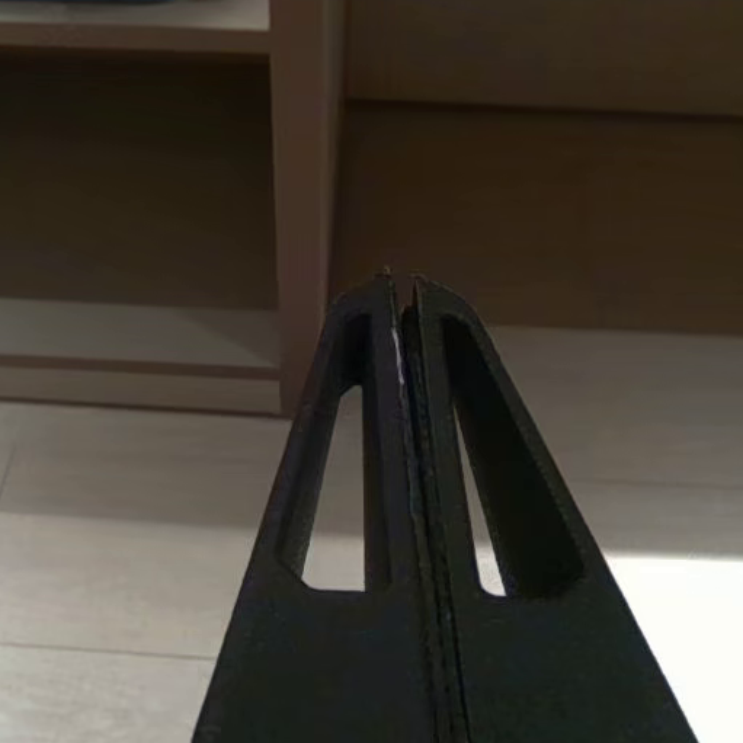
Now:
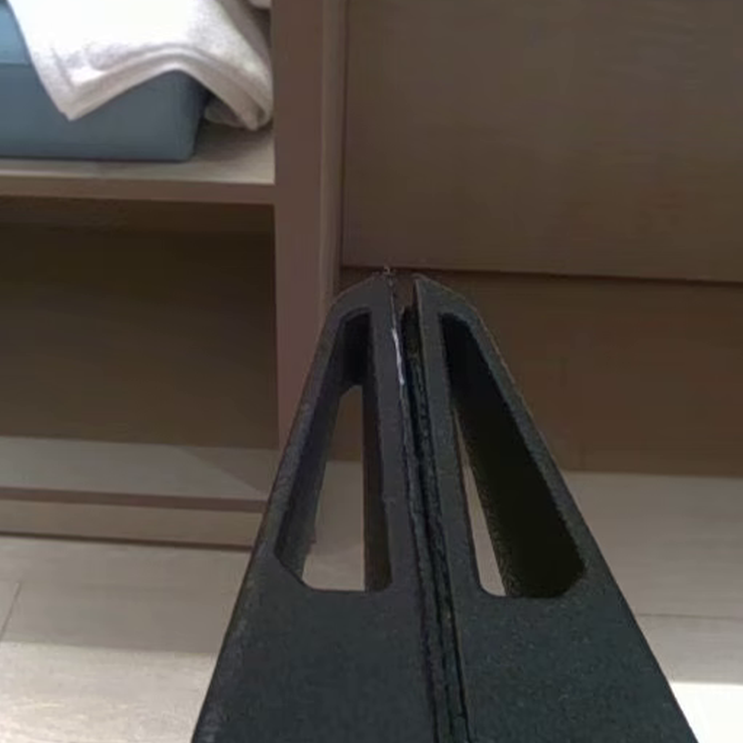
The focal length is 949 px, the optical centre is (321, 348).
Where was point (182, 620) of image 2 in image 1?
[181, 488]
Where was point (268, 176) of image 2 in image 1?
[262, 21]
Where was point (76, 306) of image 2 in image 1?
[59, 149]
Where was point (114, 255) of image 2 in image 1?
[98, 90]
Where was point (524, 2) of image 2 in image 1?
out of view
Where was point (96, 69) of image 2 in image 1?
out of view
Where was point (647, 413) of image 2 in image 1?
[671, 267]
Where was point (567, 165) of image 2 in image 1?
out of view
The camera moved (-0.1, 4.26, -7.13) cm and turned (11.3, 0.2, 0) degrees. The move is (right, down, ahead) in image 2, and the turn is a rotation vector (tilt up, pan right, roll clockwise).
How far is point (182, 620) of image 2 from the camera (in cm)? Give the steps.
In image 1: (181, 488)
Lens distortion: small
With the camera's turn undone = (181, 488) rotated by (-11.3, -0.2, 0) degrees = (170, 688)
Parallax in y = 688 - 620 = 68 px
Pixels from centre = 688 - 348 = 340 px
Depth = (focal length * move down - pixels from centre * move ahead) / parallax = (949 * 4.26 - 340 * (-7.13)) / 68 = (4042.74 - (-2424.2)) / 68 = 6466.94 / 68 = 95.1 cm
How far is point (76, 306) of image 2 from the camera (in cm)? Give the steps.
In image 1: (59, 149)
Lens distortion: small
With the camera's turn undone = (59, 149) rotated by (-11.3, -0.2, 0) degrees = (61, 339)
Parallax in y = 339 - 306 = 33 px
Pixels from centre = 339 - 348 = -9 px
Depth = (focal length * move down - pixels from centre * move ahead) / parallax = (949 * 4.26 - (-9) * (-7.13)) / 33 = (4042.74 - 64.17) / 33 = 3978.57 / 33 = 120.6 cm
